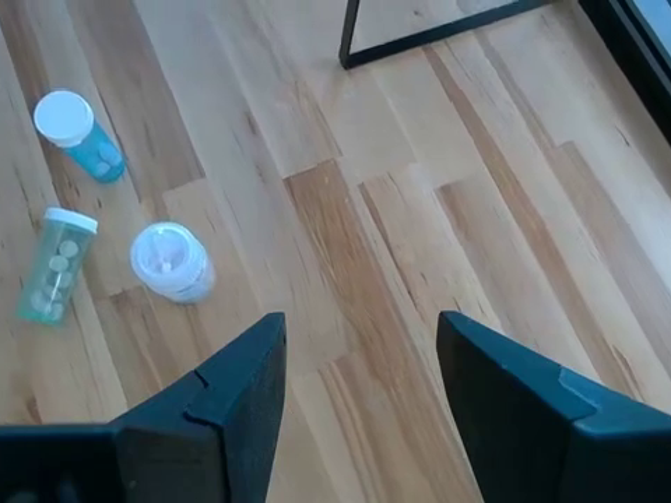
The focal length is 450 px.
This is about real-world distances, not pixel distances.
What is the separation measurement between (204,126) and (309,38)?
3.96 inches

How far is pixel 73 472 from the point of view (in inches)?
1.34

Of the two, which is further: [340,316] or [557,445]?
[340,316]

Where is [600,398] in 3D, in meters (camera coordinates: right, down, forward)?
(0.038, 0.021, 0.065)

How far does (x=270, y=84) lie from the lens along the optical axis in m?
0.308

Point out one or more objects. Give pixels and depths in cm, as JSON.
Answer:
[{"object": "blue bottle", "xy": [80, 133], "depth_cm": 22.3}, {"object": "pink bottle", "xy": [171, 263], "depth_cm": 21.3}, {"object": "teal bottle", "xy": [52, 266], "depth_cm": 25.1}]

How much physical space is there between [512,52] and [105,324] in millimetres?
337

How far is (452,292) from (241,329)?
0.134 meters

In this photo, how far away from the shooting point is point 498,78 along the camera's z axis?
13.06 inches

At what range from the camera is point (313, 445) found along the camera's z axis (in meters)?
0.259

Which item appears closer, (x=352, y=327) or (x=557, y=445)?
(x=557, y=445)

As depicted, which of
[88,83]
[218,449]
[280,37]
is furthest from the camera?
[280,37]

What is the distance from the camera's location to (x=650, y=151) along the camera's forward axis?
0.333 metres

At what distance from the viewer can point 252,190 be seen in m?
0.289

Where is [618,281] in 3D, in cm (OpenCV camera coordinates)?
(19.1, 2.0, 30.7)

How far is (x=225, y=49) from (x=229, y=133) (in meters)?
0.064

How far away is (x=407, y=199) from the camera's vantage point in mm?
301

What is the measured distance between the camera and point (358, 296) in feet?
0.924
